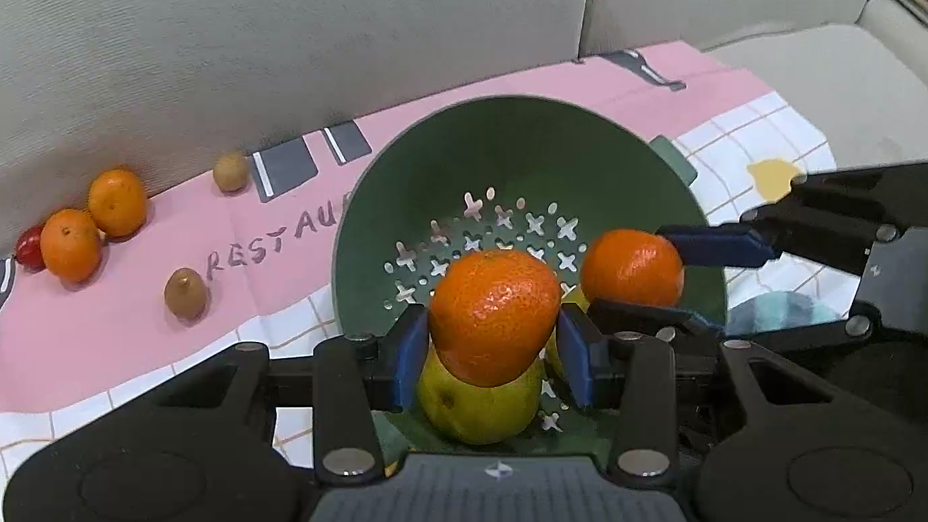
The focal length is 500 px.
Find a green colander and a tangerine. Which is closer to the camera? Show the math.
Green colander: at (534, 174), depth: about 28.6 cm
Tangerine: at (493, 310), depth: about 12.4 cm
Comparison: 12.4 < 28.6
Closer to the camera: tangerine
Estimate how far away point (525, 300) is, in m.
0.13
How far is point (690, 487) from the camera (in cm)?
5.4
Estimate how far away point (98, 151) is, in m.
0.24
